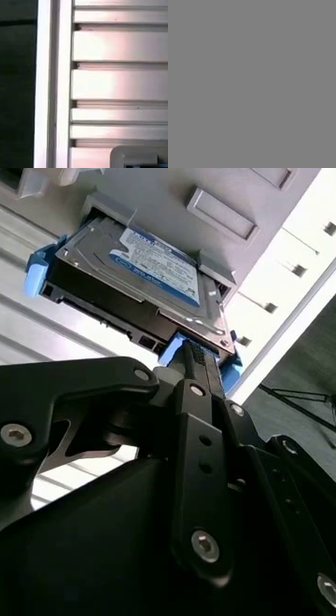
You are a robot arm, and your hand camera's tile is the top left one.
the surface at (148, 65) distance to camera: 35 centimeters.
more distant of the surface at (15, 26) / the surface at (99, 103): The surface at (15, 26).
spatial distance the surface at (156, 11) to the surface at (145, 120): 11 centimeters.
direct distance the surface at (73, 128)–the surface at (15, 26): 97 centimeters.
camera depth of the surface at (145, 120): 34 centimeters.
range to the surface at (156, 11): 35 centimeters.
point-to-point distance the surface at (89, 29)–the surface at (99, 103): 8 centimeters.
